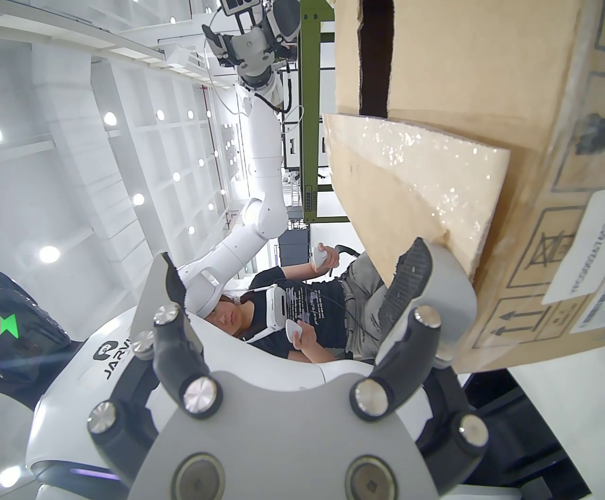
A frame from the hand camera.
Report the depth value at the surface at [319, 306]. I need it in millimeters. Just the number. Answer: 849
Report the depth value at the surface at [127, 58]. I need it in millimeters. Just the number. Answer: 4166
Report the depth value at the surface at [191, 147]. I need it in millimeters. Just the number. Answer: 6324
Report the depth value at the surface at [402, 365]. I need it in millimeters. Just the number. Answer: 63
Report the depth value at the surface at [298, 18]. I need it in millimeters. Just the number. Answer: 307
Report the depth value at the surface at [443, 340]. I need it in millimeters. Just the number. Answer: 77
